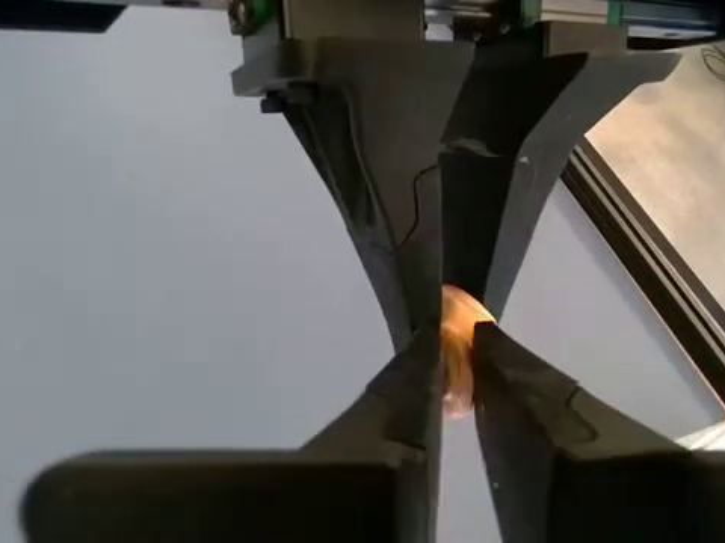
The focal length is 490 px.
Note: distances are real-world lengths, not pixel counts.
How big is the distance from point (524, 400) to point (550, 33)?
8.0cm

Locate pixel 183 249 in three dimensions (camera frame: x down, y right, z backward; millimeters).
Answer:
(-13, -105, -299)

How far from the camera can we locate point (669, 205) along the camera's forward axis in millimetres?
1731

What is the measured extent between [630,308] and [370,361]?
214 mm

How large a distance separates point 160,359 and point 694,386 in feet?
1.176

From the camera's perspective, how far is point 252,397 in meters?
0.268

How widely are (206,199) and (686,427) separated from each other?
35.8cm

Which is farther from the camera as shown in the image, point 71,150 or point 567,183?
point 567,183

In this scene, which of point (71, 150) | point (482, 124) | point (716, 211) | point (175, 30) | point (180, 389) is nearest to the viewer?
point (482, 124)

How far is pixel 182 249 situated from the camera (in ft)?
0.981

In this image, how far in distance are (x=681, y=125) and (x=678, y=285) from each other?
6.881 ft

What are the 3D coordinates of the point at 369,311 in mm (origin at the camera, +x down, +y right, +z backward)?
(25, 5, -308)

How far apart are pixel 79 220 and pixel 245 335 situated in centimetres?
11.6

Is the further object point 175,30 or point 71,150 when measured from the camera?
point 175,30

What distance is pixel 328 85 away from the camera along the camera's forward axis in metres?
0.089

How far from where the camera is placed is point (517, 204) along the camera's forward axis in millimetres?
115

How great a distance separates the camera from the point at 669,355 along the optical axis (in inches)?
13.72

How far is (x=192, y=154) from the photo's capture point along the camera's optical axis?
333 mm

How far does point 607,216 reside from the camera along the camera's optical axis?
39.2 centimetres

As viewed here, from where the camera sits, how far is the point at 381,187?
0.098m

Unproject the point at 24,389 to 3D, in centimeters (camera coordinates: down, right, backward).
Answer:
(5.7, -16.1, -24.6)

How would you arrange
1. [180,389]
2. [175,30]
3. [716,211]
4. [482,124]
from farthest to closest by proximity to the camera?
[716,211] → [175,30] → [180,389] → [482,124]

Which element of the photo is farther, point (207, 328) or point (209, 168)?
point (209, 168)
